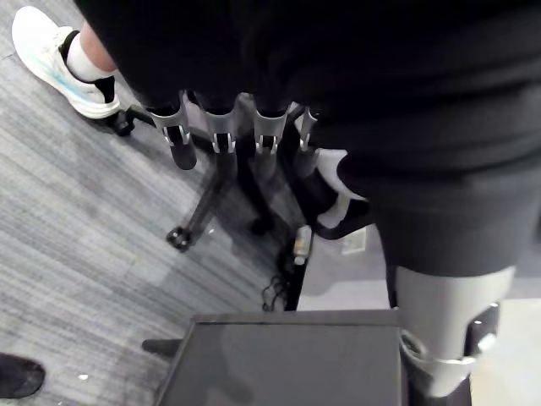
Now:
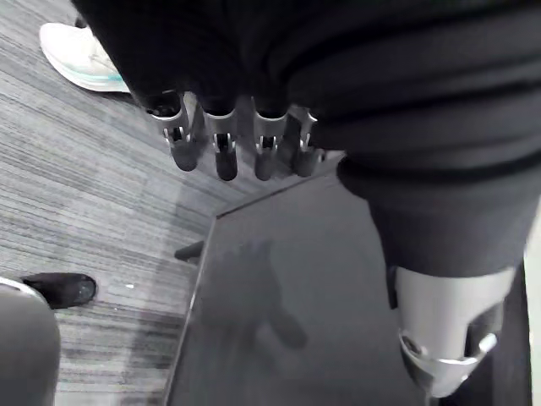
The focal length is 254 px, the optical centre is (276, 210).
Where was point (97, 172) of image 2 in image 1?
[88, 249]
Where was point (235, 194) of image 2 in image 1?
[220, 280]
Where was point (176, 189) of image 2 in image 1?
[162, 274]
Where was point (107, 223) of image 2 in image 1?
[81, 302]
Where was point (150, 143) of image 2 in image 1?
[149, 223]
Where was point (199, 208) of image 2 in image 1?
[180, 293]
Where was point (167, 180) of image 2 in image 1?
[155, 261]
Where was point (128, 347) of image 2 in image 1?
out of view
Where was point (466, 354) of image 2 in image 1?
on the gripper
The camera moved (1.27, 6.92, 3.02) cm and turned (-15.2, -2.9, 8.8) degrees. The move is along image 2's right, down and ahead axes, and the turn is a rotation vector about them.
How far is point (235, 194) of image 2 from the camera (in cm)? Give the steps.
In image 1: (220, 280)
Lens distortion: small
With the camera's turn undone = (220, 280) rotated by (15.2, 2.9, -8.8) degrees = (241, 217)
Disparity in y = 217 - 194 = 23 px
Pixels from centre = 217 - 210 = 7 px
Depth = (focal length * move down - pixels from centre * move ahead) / disparity = (254 * 6.92 - 7 * 3.02) / 23 = (1757.68 - 21.14) / 23 = 1736.54 / 23 = 75.5 cm
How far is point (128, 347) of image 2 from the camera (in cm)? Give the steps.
In image 1: out of view, so can't triangulate
Estimated depth ≈ 54.0 cm
